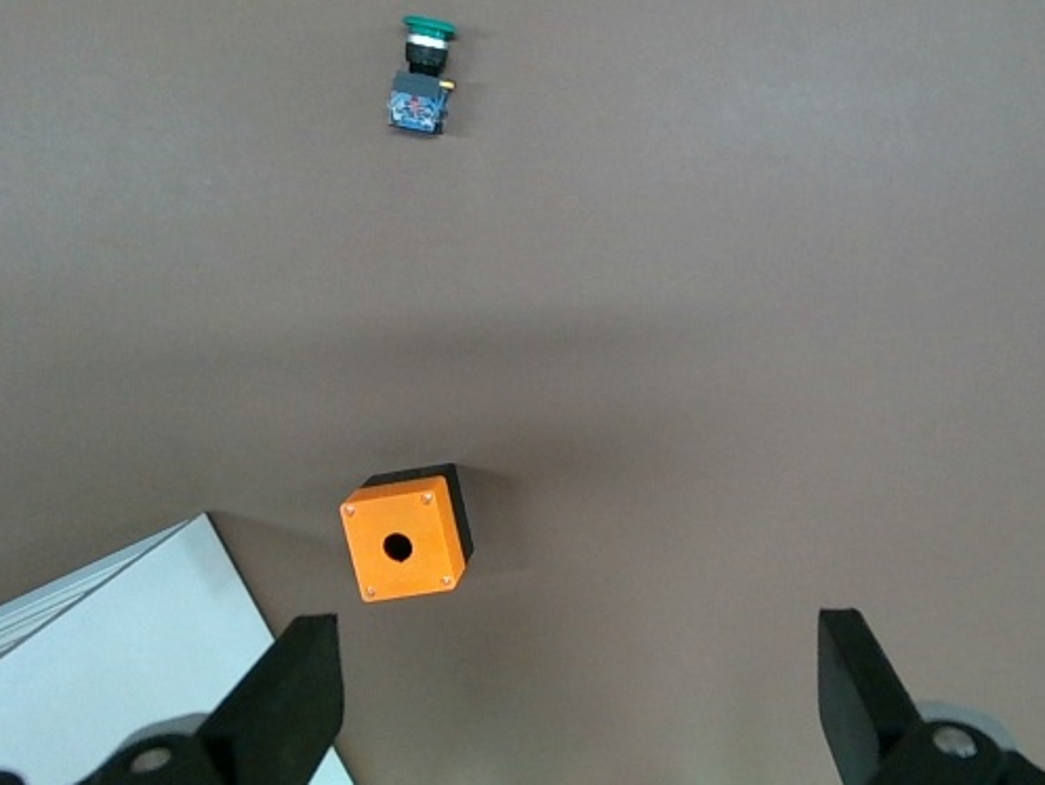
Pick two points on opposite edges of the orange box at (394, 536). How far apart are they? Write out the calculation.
True size ≈ 8.9 cm
Edge pixels: (349, 547), (468, 520)
Size in the image = √((468 - 349)² + (547 - 520)²) = 122 px
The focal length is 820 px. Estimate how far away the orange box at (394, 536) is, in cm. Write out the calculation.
Depth = focal length × true size / size in the image = 820 × 8.9 / 122 = 59.8 cm
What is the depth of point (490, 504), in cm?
65.3
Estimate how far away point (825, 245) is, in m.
0.61
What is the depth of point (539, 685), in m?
0.68
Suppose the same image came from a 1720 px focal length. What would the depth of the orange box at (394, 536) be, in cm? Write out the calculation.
Depth = focal length × true size / size in the image = 1720 × 8.9 / 122 = 125.5 cm
